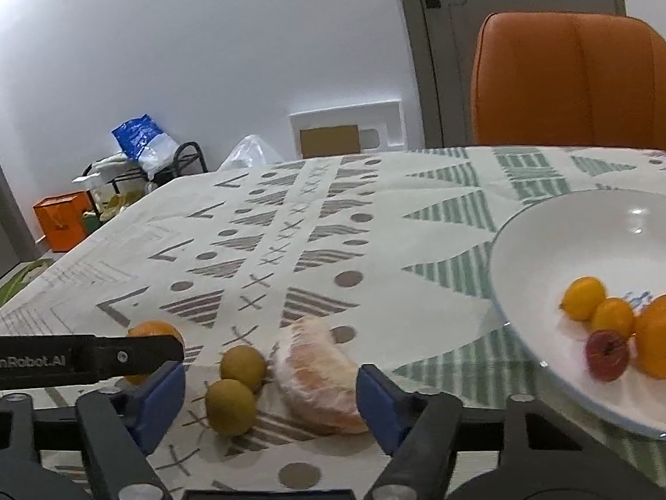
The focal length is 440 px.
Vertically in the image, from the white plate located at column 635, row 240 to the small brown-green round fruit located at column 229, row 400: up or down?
Down.
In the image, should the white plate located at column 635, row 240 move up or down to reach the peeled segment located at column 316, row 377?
Down.
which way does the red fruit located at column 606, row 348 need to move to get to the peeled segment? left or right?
Left.
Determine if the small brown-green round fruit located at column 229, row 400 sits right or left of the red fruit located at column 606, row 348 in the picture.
Left.
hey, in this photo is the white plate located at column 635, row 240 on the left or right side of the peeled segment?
Right.
